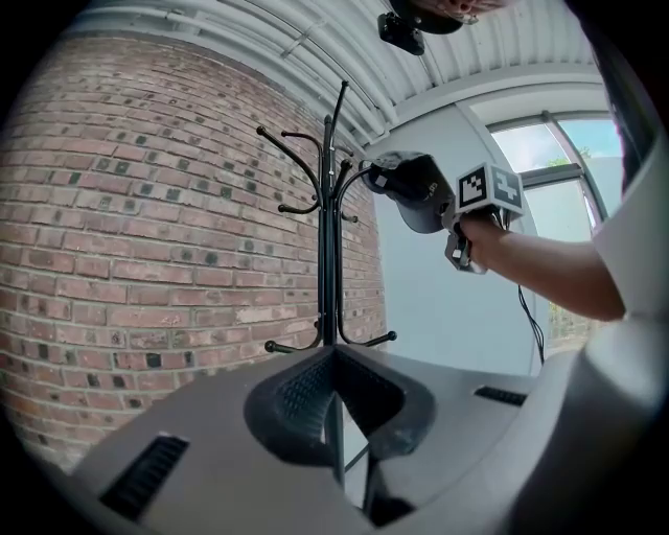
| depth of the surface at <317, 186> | 36.5 cm |
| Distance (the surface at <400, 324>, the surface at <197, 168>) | 148.3 cm |
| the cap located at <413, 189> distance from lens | 28.4 cm |
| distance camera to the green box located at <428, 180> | no green box in view |
